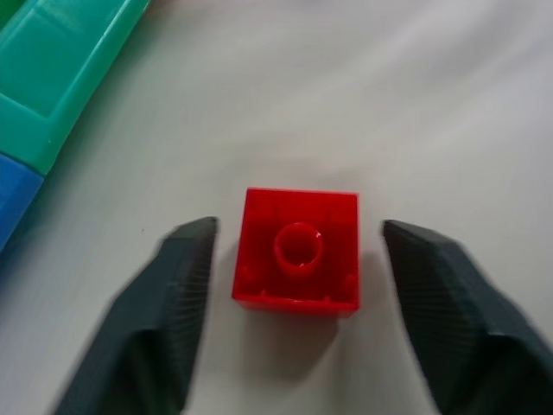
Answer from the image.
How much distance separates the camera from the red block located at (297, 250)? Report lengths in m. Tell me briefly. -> The range from the camera to the red block located at (297, 250) is 0.103 m.
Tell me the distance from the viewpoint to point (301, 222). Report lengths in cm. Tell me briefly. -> From where the picture was taken, point (301, 222) is about 9.8 cm away.
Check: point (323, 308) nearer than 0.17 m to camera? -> Yes.
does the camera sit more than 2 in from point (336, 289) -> Yes.
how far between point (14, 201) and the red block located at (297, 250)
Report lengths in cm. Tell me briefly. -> A string stretched from point (14, 201) to the red block located at (297, 250) would measure 9.2 cm.
